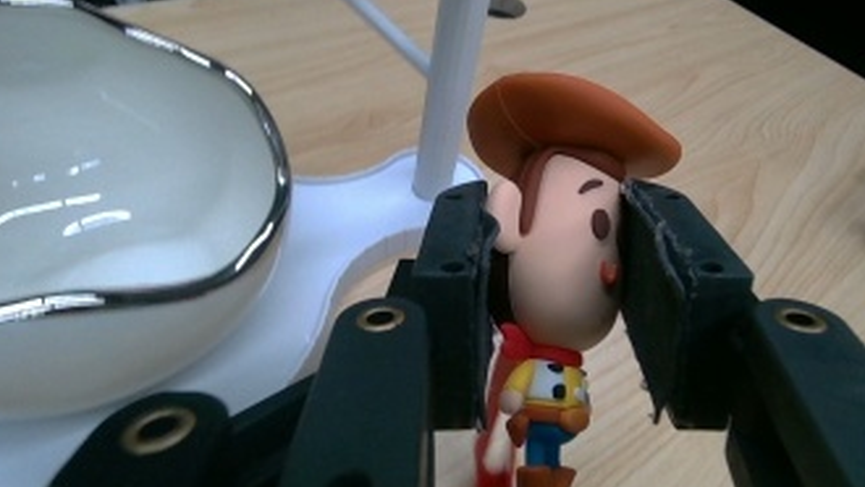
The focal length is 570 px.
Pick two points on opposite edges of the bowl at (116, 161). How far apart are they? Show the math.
Physical span ≈ 13.0 cm
Opposite edges: (117, 22), (117, 399)
Apparent span = 399 - 22 = 377 px
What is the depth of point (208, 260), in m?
0.236
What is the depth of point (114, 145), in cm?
22.2
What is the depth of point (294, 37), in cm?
39.3
